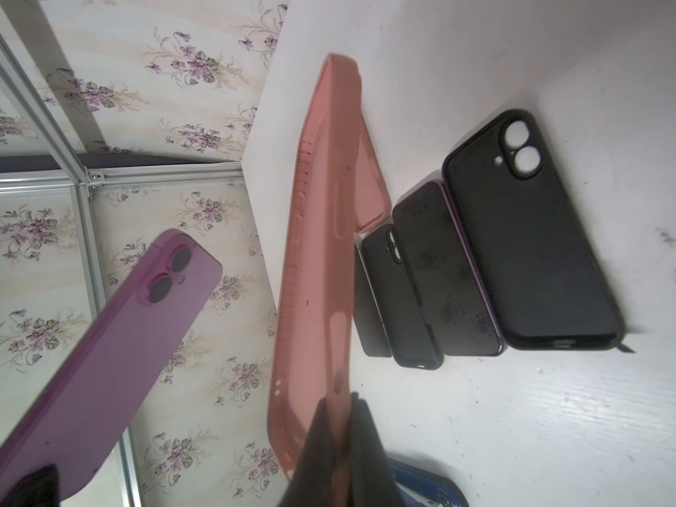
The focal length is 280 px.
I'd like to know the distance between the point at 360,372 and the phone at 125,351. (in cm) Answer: 34.7
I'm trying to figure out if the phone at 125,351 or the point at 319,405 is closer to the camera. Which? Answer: point at 319,405
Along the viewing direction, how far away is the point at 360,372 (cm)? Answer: 44.1
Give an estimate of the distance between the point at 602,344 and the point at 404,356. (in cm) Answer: 19.3
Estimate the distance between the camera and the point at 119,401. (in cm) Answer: 16.5
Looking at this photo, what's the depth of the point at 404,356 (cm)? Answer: 33.6
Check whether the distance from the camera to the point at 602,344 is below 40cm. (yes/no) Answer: yes
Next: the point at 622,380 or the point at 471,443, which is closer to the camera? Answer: point at 622,380
